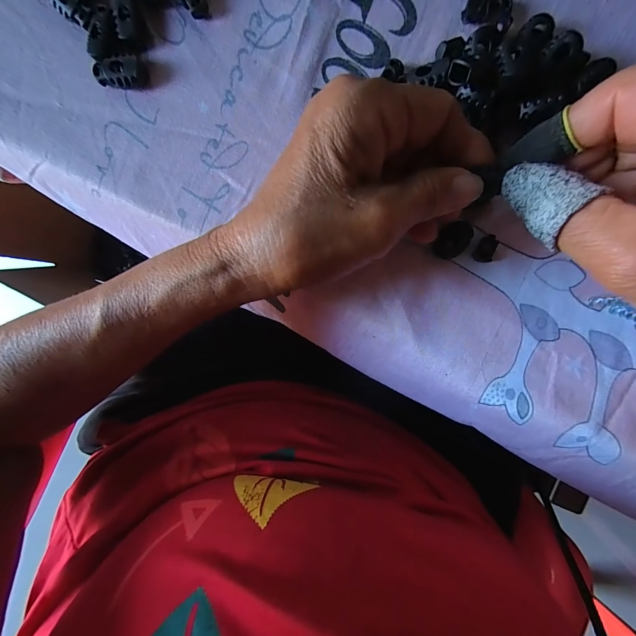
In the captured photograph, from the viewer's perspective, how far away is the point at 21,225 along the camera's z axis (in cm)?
45.8

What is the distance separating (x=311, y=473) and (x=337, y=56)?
0.797 feet

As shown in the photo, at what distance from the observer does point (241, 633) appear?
10.6 cm

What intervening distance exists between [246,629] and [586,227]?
194 mm

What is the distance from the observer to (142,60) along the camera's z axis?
6.85 inches

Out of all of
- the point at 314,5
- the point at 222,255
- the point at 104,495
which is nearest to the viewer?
the point at 222,255

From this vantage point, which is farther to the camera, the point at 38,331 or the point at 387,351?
the point at 387,351

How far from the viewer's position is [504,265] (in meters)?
0.176

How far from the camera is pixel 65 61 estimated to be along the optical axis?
179 mm

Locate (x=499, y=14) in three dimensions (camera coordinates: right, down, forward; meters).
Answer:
(0.097, -0.161, 0.157)

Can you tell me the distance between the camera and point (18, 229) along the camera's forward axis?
456 millimetres

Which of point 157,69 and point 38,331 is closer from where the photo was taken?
point 38,331

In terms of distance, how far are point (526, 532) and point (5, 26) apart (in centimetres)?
51.6

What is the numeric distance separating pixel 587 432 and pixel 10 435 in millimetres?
326

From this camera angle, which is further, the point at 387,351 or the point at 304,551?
the point at 387,351

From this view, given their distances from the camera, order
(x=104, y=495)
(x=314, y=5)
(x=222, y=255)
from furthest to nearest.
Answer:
(x=104, y=495)
(x=314, y=5)
(x=222, y=255)

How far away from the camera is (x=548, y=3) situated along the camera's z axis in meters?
0.161

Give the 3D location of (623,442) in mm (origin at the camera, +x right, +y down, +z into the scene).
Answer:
(182, 74, 176)

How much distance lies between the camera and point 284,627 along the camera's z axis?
0.352ft

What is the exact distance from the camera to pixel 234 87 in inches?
6.91

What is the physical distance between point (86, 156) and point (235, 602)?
24.7 cm

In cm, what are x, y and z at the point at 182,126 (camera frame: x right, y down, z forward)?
(-8.2, -11.7, 18.0)

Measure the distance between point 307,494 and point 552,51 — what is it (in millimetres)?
256
